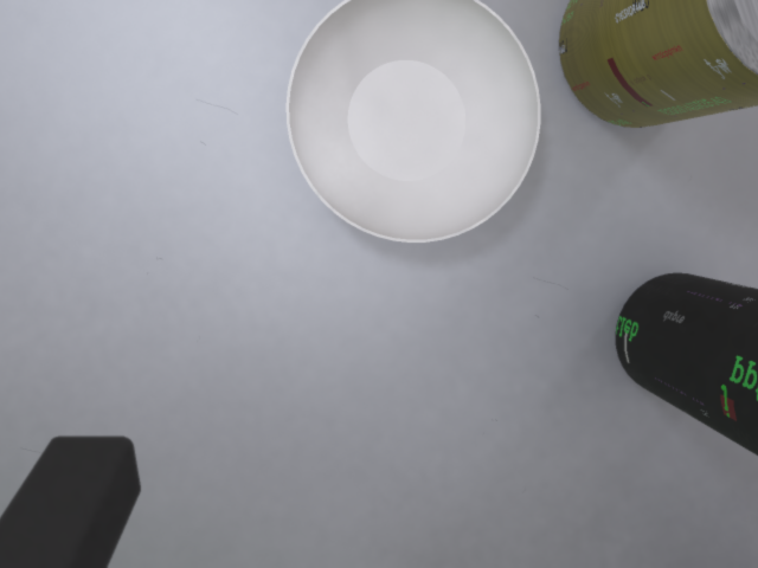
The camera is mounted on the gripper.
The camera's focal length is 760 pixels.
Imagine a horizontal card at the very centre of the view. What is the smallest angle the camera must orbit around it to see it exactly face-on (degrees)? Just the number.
9

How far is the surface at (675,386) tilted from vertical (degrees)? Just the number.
0

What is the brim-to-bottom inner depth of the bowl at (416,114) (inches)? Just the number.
1.0

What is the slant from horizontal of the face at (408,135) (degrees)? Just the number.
0

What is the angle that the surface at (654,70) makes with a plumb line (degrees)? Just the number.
0

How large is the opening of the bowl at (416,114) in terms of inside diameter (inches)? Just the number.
3.5

